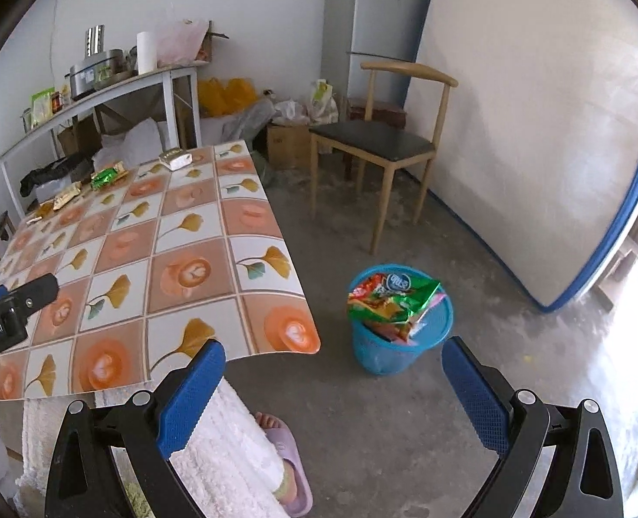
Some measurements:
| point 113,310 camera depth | 8 in |
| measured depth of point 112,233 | 12 in |
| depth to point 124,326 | 8 in |
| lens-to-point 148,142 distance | 47 in |
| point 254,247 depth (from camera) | 11 in |
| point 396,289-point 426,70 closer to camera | Point 396,289 |
